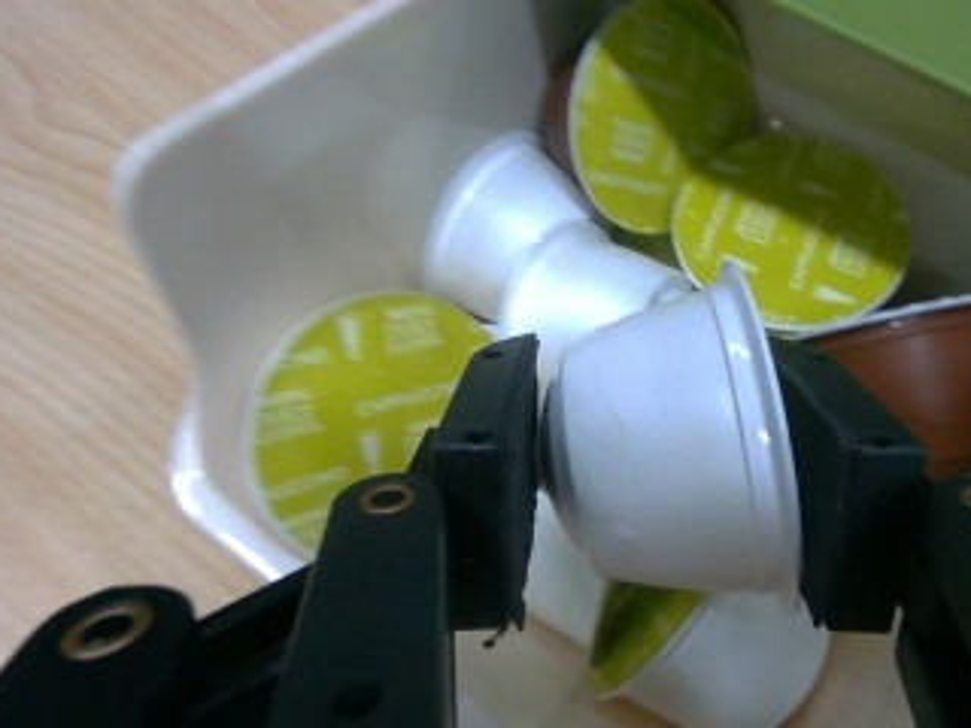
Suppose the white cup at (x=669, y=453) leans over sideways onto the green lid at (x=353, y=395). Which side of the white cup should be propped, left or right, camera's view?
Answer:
left
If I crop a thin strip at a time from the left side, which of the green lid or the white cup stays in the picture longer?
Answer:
the white cup
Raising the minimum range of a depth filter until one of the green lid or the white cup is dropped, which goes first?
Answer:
the white cup
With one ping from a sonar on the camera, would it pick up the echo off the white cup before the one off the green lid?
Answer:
yes
